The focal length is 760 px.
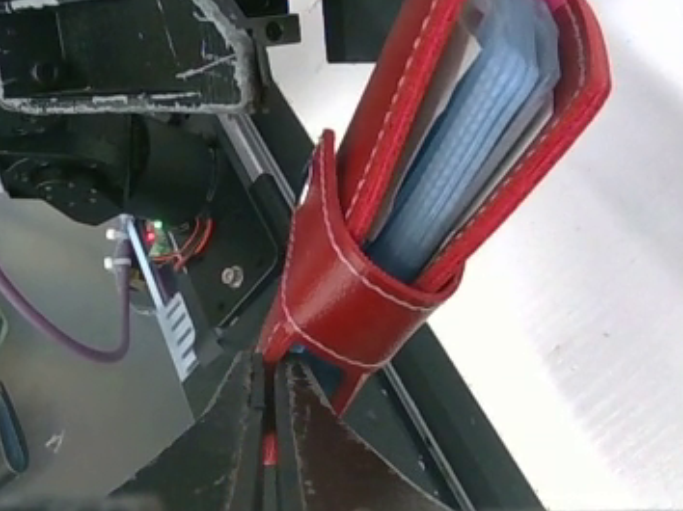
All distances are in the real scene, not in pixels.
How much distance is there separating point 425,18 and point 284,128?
0.36 meters

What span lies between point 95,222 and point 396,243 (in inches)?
13.72

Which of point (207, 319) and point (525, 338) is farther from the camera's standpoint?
point (207, 319)

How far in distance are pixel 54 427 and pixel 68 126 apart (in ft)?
0.94

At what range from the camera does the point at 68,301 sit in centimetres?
58.9

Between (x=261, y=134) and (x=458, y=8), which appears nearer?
(x=458, y=8)

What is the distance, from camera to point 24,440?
58.7cm

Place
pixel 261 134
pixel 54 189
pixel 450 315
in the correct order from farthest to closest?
1. pixel 261 134
2. pixel 54 189
3. pixel 450 315

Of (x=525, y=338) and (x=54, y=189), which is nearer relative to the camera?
(x=525, y=338)

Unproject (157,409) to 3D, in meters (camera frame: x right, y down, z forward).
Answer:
(-0.121, 0.102, 0.485)

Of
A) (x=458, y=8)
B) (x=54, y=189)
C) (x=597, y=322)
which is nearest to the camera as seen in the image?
(x=458, y=8)

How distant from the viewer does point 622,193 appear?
12.48 inches

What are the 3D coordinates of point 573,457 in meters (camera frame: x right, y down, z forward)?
(0.093, 0.081, 0.307)

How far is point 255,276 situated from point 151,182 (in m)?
0.08

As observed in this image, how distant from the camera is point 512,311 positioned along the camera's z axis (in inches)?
13.30

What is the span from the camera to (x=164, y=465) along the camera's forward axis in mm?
87

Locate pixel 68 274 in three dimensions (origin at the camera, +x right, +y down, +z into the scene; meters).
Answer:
(-0.223, 0.016, 0.598)

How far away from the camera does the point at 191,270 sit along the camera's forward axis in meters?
0.48

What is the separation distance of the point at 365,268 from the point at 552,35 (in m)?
0.04

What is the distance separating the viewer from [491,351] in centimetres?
34.1

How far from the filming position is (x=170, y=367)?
48.5cm

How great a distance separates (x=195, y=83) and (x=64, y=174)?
26.9cm

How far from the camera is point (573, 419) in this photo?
31.0 cm
